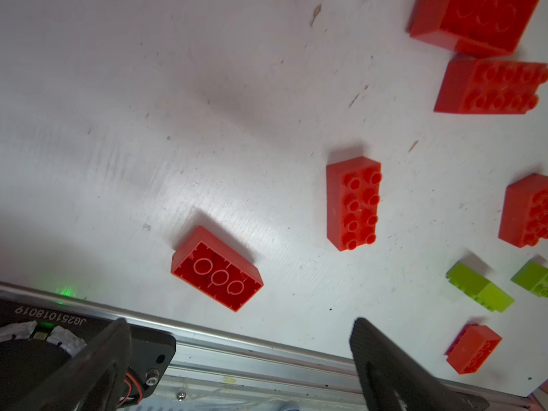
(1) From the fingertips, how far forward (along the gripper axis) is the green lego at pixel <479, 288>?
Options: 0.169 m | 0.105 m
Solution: 0.105 m
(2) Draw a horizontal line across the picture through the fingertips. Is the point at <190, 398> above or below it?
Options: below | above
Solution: below
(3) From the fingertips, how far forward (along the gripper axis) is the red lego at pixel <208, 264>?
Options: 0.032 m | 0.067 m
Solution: 0.067 m
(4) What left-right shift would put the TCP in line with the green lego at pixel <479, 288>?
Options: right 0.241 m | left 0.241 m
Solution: right 0.241 m
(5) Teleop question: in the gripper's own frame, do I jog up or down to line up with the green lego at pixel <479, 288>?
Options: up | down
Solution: down
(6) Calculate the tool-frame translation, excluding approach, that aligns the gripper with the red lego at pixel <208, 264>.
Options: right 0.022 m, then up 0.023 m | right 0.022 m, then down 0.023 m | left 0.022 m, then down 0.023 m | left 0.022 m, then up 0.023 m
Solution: left 0.022 m, then down 0.023 m
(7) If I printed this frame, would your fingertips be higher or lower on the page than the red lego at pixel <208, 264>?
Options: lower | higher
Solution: lower
